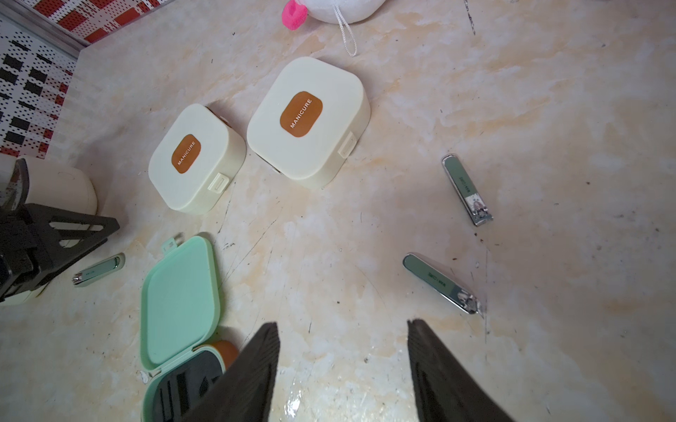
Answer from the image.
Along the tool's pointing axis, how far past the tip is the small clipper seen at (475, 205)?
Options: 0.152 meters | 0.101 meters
0.101 meters
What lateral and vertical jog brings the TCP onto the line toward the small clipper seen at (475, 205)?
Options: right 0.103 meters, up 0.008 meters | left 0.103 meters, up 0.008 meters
right 0.103 meters, up 0.008 meters
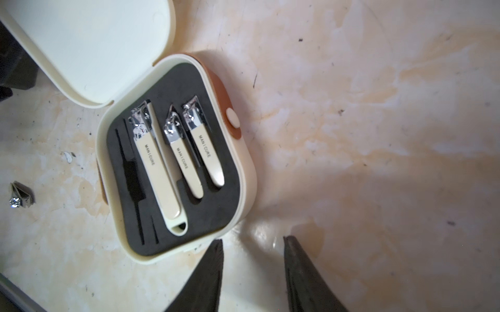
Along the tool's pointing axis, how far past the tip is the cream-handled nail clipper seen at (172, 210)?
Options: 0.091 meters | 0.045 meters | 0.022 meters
0.022 meters
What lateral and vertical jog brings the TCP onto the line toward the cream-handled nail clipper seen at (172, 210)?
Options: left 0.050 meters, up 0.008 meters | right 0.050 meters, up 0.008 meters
left 0.050 meters, up 0.008 meters
